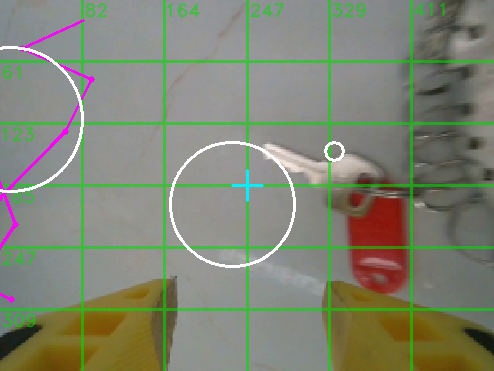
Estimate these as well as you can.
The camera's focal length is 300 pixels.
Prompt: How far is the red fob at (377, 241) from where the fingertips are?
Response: 2.4 inches.

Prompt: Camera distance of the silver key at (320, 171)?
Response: 5.2 inches.

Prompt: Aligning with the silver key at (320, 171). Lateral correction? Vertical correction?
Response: Right by 1.2 inches and up by 0.7 inches.

